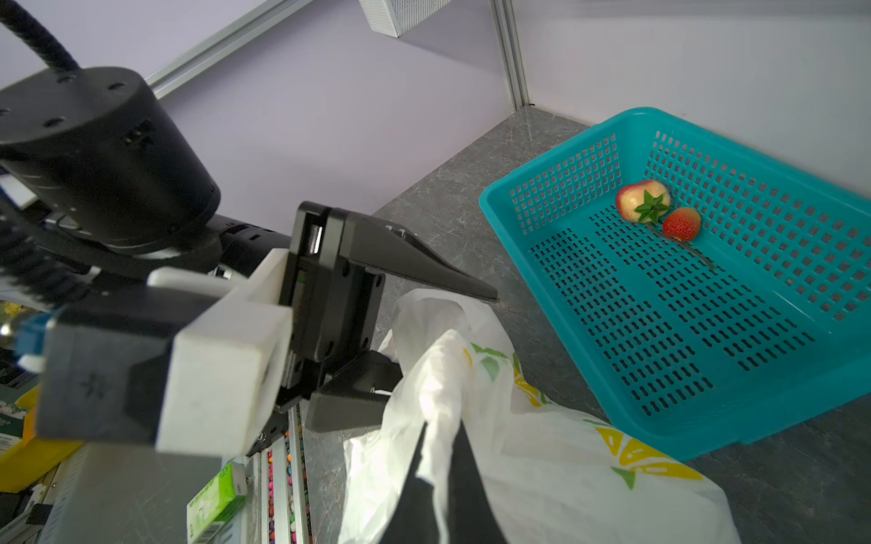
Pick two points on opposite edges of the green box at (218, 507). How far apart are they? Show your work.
True size ≈ 5.7 cm
Edge pixels: (201, 490), (230, 518)
Size in the image = √((230 − 201)² + (518 − 490)²) = 40 px
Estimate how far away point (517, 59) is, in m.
0.73
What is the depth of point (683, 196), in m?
0.40
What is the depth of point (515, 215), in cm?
46.8
